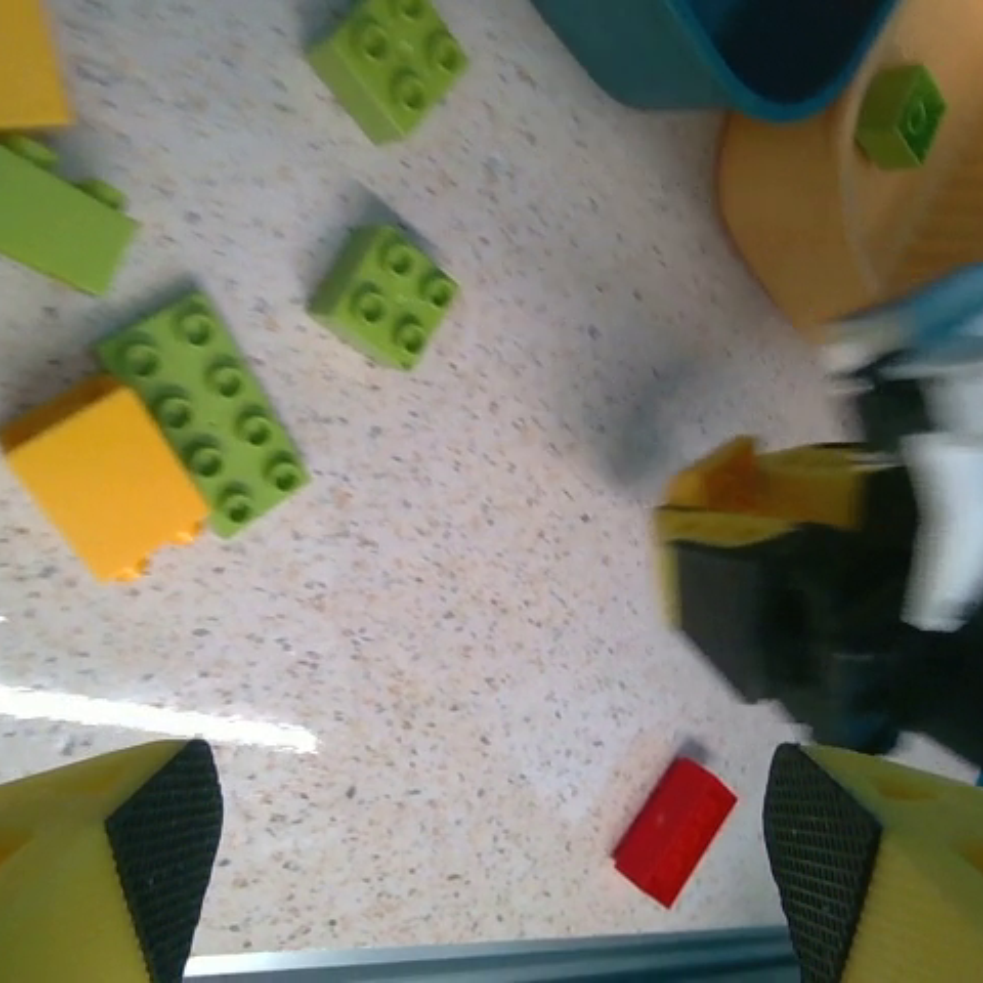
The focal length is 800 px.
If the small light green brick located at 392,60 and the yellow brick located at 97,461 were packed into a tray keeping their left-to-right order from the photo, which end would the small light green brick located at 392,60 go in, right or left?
right
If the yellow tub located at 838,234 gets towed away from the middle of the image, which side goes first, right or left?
right
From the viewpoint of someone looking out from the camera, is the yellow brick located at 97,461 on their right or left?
left
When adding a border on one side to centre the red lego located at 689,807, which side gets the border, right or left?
right
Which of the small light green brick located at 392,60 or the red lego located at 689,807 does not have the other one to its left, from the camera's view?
the small light green brick
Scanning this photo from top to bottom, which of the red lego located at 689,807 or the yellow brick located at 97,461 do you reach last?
the red lego
